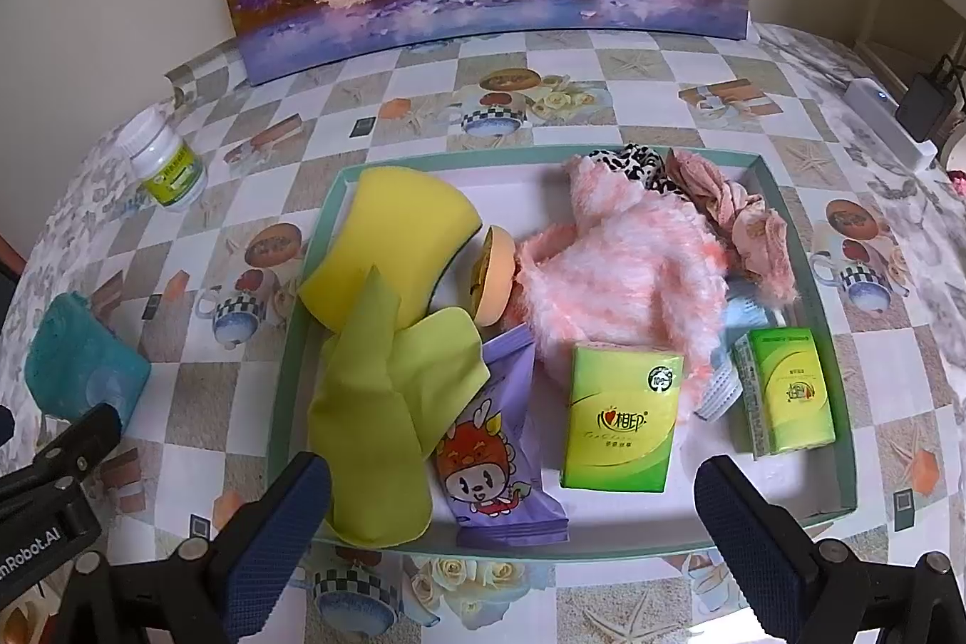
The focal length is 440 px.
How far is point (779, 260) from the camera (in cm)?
17.8
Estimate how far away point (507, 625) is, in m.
0.176
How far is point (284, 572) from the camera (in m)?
0.074
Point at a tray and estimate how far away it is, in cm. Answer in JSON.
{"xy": [519, 190], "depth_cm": 28.4}
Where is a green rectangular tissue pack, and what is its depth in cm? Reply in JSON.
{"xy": [784, 386], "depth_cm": 18.2}
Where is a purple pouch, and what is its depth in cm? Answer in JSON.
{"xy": [487, 473], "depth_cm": 17.2}
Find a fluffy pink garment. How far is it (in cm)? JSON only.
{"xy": [637, 270], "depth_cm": 18.7}
